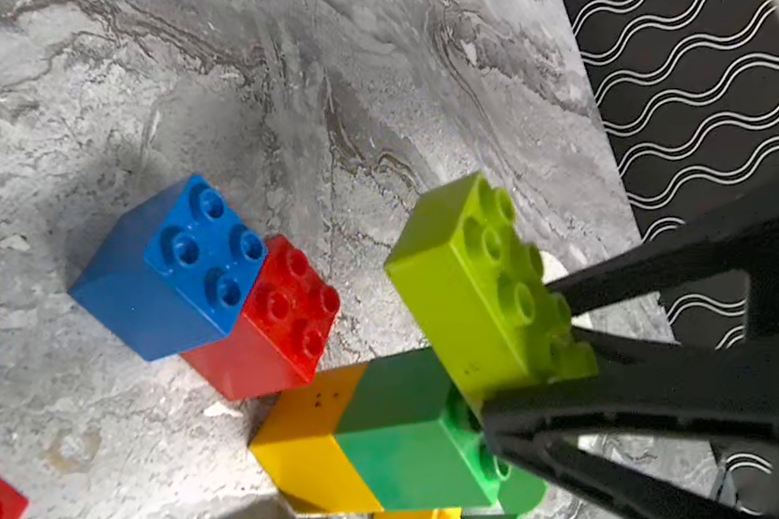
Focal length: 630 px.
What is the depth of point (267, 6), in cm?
28.6
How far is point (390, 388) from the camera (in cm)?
18.6
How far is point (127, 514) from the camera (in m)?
0.174
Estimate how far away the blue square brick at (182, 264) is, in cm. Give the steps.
Physical span: about 4.7 cm
Endpoints: (120, 338), (231, 209)
Span in the image = sqrt((231 - 120)^2 + (338 - 209)^2) = 170 px
Distance = focal length * physical span / span in the image = 630 * 4.7 / 170 = 17.4 cm
